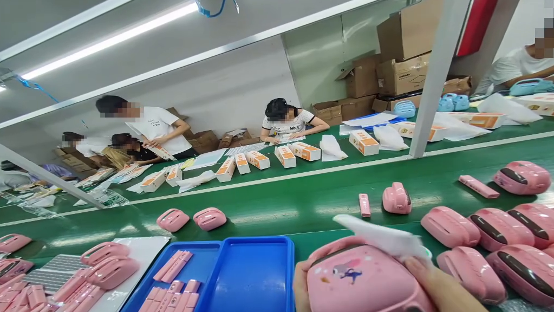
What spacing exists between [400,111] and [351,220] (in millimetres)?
1518

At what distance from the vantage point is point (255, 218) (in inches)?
28.53

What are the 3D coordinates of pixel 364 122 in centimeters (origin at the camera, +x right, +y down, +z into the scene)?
(65.4, -33.4, 134.5)

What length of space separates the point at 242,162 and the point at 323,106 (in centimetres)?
239.3

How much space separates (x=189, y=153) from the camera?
6.330ft

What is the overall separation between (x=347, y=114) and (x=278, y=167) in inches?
94.83

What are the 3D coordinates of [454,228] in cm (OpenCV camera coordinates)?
(44.7, 24.4, 43.0)

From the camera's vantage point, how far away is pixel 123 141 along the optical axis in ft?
6.543

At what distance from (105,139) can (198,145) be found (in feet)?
4.336

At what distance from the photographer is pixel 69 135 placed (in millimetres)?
2236

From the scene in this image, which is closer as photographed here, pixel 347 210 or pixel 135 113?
pixel 347 210

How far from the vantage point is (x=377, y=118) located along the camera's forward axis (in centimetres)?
134.3

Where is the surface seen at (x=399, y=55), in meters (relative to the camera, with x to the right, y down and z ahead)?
(1.359, -1.471, 2.074)

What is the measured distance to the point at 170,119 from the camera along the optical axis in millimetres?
1591

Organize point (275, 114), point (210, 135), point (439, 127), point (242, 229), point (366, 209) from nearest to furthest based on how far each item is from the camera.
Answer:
point (366, 209) → point (242, 229) → point (439, 127) → point (275, 114) → point (210, 135)

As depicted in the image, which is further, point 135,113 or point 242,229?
point 135,113

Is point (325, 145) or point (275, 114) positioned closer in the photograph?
point (325, 145)

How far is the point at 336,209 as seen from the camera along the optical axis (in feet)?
2.145

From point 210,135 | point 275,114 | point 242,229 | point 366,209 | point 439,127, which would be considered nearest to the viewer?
point 366,209

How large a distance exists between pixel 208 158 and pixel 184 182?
18.72 inches

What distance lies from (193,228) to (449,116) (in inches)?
65.50

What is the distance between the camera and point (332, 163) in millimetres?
995

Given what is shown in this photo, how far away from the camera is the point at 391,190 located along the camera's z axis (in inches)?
23.52
